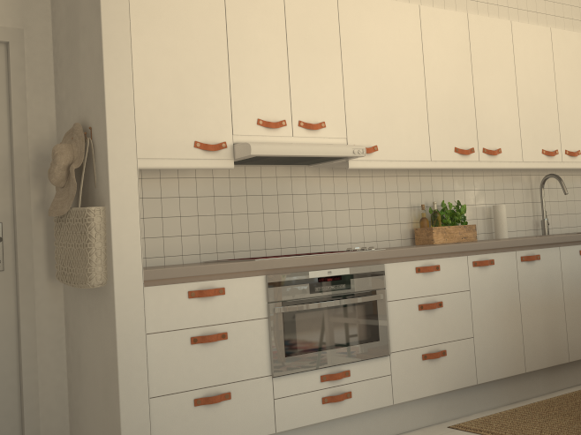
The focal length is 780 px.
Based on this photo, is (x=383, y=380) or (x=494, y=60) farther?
(x=494, y=60)

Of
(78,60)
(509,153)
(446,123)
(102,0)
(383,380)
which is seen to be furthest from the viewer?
(509,153)

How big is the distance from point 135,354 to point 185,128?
106 centimetres

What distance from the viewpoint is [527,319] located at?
4.47 meters

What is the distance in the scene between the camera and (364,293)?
150 inches

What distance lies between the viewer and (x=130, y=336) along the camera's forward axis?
10.2ft

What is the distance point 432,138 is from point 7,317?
2.42m

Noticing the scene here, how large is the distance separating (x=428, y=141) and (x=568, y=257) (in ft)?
3.84

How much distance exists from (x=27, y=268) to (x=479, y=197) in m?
2.91

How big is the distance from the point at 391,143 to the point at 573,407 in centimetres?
174

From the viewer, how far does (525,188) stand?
17.6ft

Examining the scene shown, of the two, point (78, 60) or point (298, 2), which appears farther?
point (298, 2)

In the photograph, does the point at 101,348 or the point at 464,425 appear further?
the point at 464,425

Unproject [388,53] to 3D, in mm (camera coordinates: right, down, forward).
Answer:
(549, -916, 4311)

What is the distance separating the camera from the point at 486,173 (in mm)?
5171

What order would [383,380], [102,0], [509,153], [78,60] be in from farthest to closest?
[509,153] → [383,380] → [78,60] → [102,0]

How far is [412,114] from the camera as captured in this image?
4.38m

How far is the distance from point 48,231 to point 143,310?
0.72 metres

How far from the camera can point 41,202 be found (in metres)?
3.56

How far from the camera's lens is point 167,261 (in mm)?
3870

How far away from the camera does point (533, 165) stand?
4939 mm

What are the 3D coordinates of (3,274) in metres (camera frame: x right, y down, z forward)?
(-1.24, 0.25, 3.48)

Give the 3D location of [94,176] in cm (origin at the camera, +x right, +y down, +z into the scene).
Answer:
(-79, -17, 323)
